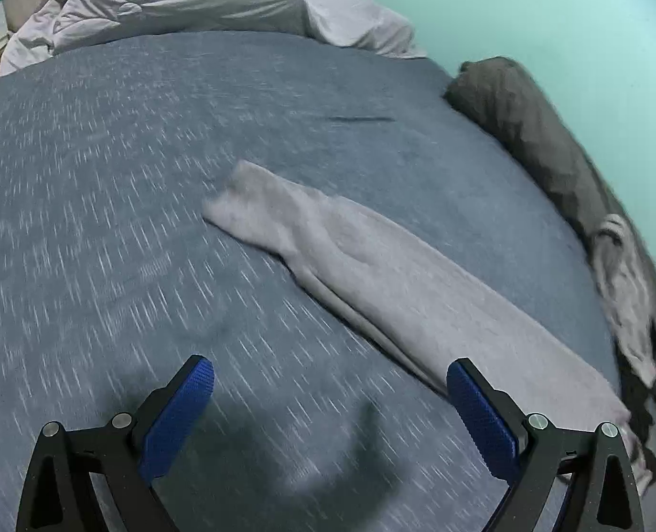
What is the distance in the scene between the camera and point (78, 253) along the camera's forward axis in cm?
13.1

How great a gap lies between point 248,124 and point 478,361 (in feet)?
0.960

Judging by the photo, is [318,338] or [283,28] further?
[283,28]

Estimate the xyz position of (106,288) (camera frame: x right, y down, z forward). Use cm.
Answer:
(-12.5, 1.2, 13.1)

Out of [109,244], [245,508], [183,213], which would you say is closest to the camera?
[245,508]

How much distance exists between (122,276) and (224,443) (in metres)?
0.108

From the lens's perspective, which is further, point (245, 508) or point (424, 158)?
point (424, 158)

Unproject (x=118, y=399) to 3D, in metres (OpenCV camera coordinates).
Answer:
(-0.105, 0.066, 0.108)

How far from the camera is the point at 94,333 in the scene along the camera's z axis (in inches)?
4.62

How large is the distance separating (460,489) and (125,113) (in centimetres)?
41.6

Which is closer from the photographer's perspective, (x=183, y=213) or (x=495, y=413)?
(x=495, y=413)

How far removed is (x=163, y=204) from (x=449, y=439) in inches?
10.14

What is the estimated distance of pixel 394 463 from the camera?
0.148 metres

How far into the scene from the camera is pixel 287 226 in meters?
0.191

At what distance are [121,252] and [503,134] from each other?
0.811 metres

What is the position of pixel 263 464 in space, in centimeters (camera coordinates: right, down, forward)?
(-3.3, 10.1, 12.3)

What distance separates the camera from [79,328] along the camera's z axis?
0.373 ft

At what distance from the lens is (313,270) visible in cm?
18.2

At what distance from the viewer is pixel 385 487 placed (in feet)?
0.453

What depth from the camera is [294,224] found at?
0.192 metres

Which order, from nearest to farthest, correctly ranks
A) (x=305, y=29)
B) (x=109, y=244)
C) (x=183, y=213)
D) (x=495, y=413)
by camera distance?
(x=495, y=413) < (x=109, y=244) < (x=183, y=213) < (x=305, y=29)

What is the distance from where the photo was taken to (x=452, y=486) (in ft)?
0.495

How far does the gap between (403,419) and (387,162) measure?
27.3cm
